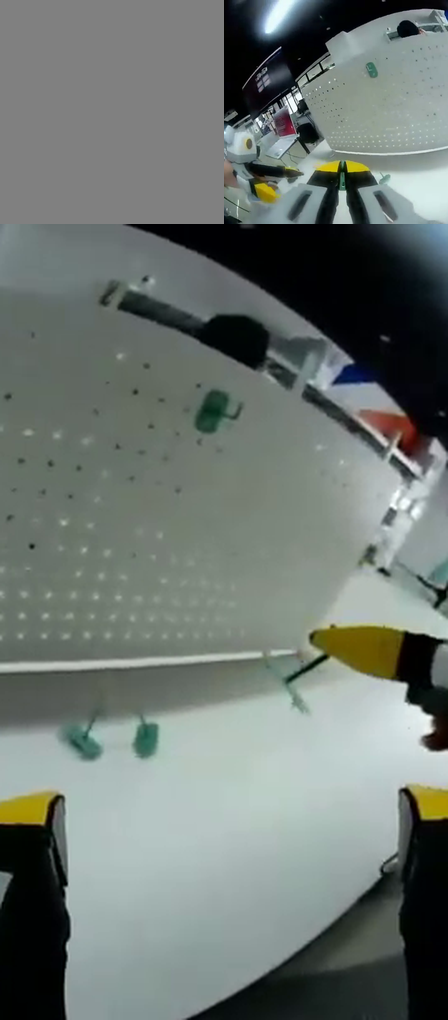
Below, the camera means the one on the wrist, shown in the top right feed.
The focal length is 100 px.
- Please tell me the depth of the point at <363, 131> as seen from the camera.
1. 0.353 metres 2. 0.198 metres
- 1.
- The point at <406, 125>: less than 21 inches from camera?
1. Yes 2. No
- 1.
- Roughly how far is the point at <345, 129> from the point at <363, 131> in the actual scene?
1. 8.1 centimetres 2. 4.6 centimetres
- 1.
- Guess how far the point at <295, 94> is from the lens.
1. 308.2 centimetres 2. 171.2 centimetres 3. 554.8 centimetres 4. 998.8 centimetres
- 3.
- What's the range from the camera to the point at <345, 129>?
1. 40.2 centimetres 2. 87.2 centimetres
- 1.
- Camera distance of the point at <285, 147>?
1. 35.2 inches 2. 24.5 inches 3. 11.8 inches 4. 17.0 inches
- 2.
